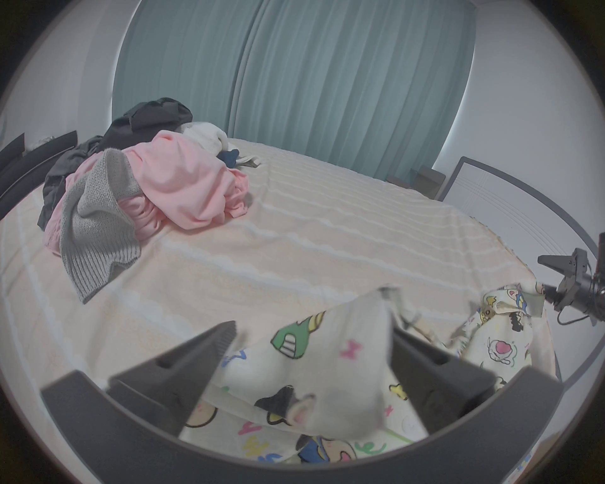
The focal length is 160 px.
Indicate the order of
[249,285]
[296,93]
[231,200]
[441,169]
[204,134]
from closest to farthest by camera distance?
1. [249,285]
2. [231,200]
3. [204,134]
4. [296,93]
5. [441,169]

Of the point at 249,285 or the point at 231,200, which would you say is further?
the point at 231,200

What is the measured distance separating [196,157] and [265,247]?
0.489 ft

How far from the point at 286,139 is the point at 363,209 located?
40.73 inches

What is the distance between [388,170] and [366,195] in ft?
3.384

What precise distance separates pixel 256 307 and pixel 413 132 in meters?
1.646

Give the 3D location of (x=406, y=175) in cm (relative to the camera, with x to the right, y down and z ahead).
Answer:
(97.5, -62.2, 129.7)

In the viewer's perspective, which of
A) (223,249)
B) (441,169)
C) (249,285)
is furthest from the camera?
(441,169)

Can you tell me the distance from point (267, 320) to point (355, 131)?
4.474 feet

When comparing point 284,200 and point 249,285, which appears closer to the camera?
point 249,285

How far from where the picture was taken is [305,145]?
45.07 inches

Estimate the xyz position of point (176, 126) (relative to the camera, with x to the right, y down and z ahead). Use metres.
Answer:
(-0.241, -0.223, 0.224)

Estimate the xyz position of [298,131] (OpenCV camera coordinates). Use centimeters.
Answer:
(-2.5, -82.6, 108.5)

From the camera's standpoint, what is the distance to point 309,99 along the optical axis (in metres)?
0.934

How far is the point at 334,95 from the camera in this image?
2.972 ft

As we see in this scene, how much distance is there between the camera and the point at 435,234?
43.9 centimetres

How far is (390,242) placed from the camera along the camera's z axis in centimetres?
30.7

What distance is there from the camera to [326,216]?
1.039 feet

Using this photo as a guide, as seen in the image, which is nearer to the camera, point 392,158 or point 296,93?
point 296,93

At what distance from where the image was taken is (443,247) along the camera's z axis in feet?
1.238

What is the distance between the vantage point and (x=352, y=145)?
112.0cm

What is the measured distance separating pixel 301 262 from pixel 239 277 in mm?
74

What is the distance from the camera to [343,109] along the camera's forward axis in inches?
37.97
